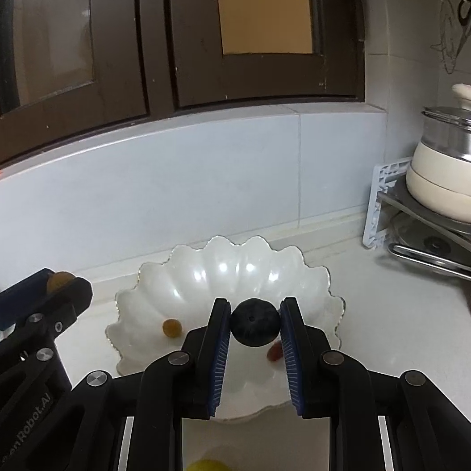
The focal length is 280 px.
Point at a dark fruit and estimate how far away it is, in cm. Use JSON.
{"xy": [254, 318], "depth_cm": 11.1}
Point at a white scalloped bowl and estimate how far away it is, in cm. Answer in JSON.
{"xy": [180, 288], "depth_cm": 40.0}
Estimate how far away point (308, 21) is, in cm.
38.5
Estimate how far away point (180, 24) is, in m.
0.316
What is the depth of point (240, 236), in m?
0.459
